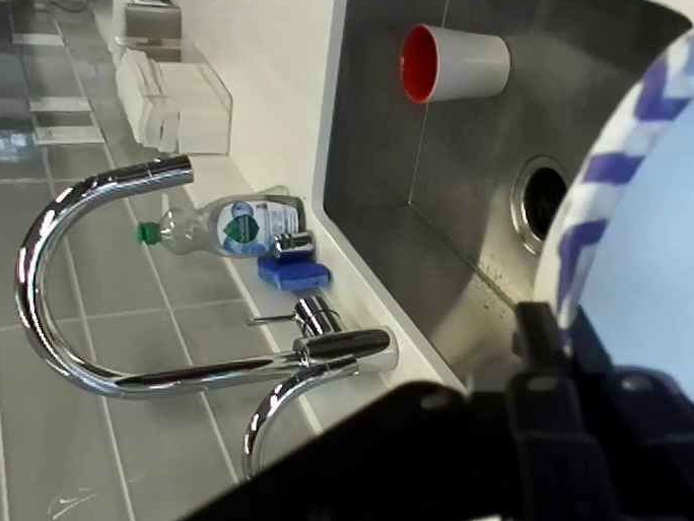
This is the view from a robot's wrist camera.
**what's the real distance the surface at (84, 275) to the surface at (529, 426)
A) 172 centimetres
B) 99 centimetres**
B

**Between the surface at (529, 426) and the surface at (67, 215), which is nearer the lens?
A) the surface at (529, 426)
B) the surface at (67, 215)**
A

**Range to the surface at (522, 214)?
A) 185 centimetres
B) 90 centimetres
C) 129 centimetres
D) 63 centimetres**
B

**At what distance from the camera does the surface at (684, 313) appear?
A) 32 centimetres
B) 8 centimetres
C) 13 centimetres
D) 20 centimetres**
D

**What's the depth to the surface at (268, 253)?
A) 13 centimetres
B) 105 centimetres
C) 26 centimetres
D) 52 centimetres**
B

